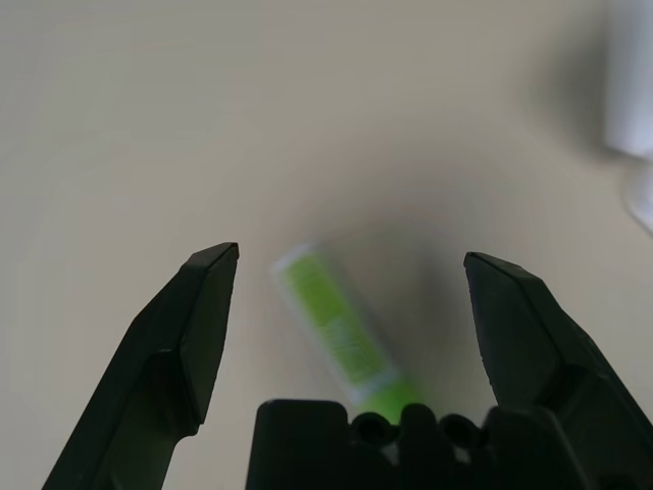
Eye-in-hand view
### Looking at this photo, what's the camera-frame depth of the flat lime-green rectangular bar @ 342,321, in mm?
The depth of the flat lime-green rectangular bar @ 342,321 is 182mm.

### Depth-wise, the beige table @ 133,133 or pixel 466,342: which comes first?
In the comparison between the beige table @ 133,133 and pixel 466,342, the closer to the camera is pixel 466,342.

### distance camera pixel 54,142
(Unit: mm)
From the viewpoint of this photo, pixel 54,142 is 278mm away.

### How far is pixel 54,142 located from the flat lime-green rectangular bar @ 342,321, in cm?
From pixel 54,142 to the flat lime-green rectangular bar @ 342,321 it is 24.3cm.

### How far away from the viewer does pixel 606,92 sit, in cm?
Relative to the camera, pixel 606,92 sits at a depth of 17.1cm.

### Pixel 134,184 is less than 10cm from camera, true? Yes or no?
No.

